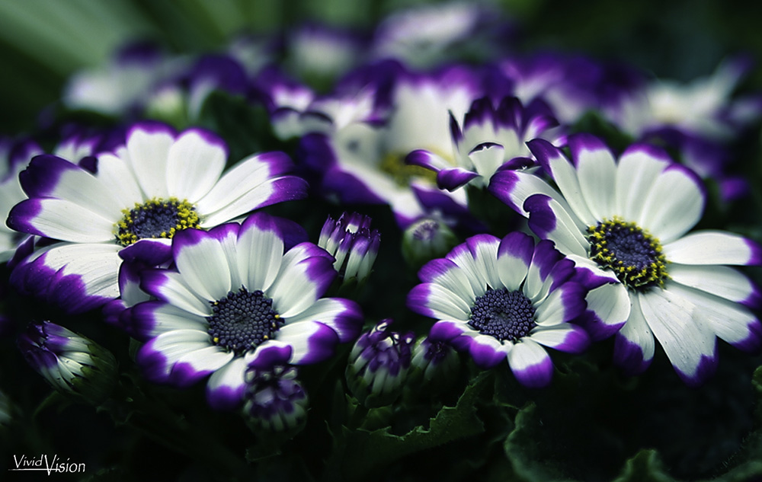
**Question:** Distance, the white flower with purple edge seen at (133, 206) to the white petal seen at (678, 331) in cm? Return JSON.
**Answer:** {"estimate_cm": 8.7}

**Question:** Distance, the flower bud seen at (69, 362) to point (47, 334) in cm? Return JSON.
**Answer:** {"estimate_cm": 0.6}

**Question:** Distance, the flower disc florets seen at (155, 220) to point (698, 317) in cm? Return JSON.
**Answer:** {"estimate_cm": 8.5}

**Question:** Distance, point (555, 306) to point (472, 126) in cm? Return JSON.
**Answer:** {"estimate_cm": 3.9}

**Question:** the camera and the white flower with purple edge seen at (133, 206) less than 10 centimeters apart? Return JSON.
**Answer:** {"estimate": false}

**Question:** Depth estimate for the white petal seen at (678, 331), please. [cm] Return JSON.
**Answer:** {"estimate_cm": 14.8}

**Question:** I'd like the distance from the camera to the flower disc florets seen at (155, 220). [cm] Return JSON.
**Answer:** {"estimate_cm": 15.5}

